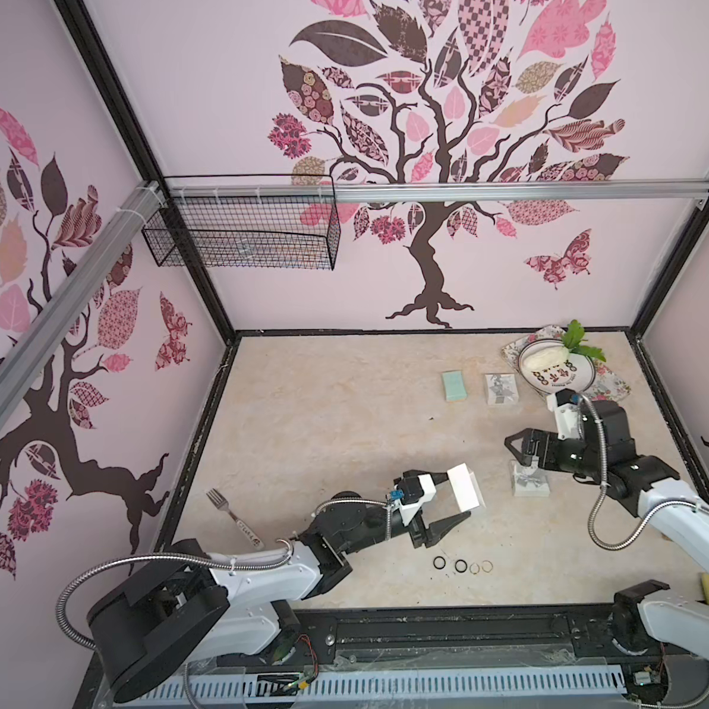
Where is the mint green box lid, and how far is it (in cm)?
(454, 388), 107.4 cm
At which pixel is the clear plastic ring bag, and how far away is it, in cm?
(501, 389), 105.6 cm
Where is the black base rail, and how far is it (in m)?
(548, 636), 0.763 m
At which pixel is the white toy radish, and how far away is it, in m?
(573, 340), 1.161 m
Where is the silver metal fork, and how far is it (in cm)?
(219, 500), 91.2 cm
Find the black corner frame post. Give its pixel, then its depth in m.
(708, 212), 0.964 m
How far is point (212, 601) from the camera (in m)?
0.436
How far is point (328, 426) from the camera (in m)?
1.039
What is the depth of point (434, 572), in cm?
82.5
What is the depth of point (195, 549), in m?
0.474
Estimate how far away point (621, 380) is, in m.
1.107
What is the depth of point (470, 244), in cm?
107.3
